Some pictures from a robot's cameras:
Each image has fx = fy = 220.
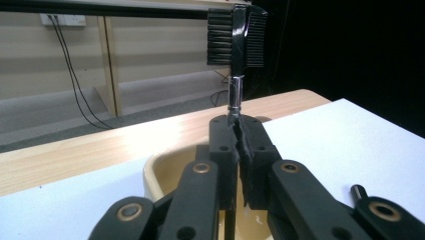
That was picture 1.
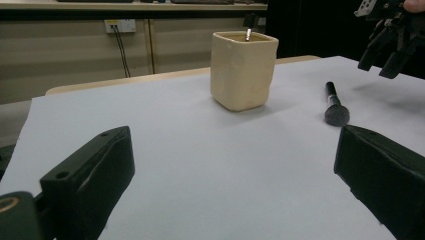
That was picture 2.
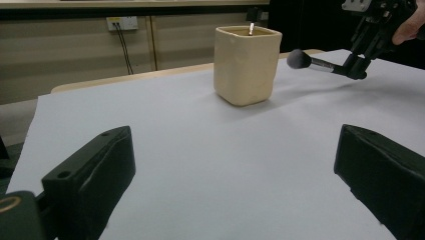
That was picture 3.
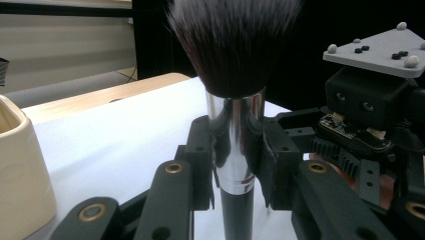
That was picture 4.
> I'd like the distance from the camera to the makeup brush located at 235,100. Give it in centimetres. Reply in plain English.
I'd say 7.5 cm.
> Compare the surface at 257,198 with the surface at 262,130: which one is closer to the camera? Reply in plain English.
The surface at 262,130 is the nearer one.
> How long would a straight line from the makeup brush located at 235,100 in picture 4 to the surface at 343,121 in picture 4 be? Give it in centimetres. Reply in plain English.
They're about 12.7 cm apart.
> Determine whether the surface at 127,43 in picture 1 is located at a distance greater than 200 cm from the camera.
nope
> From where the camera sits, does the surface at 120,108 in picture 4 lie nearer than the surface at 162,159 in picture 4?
nope
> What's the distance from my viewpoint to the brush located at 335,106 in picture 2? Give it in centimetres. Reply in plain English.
It's about 32.4 cm away.
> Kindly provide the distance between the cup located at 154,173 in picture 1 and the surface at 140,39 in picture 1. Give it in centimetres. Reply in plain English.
My estimate is 131.0 cm.
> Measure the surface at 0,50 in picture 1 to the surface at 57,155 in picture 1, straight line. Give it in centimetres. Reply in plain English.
Approximately 101.4 cm.
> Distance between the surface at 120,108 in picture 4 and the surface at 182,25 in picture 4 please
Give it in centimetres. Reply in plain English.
Just about 37.2 cm.
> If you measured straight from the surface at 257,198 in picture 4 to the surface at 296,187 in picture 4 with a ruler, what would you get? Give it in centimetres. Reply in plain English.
roughly 21.3 cm
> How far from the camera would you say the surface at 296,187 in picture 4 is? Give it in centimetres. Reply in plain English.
The camera is 7.3 cm from the surface at 296,187 in picture 4.
